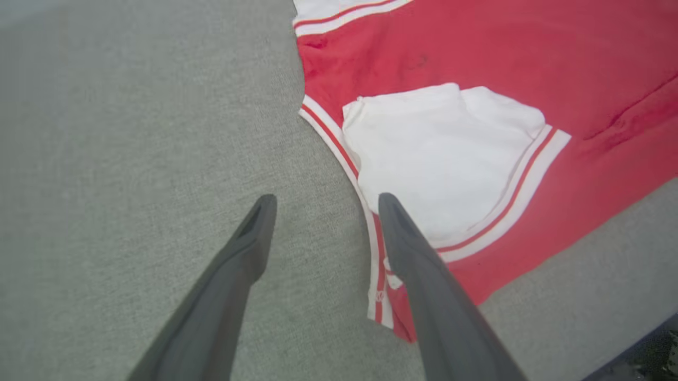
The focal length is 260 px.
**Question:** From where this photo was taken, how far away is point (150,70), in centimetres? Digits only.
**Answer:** 21.3

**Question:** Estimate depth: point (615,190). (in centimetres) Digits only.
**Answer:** 17.5

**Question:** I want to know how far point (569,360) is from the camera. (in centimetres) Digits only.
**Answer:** 16.1

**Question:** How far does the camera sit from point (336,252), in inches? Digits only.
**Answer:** 6.6

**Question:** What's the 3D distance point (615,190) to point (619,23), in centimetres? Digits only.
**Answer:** 20.5

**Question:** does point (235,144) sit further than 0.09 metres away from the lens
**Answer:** Yes

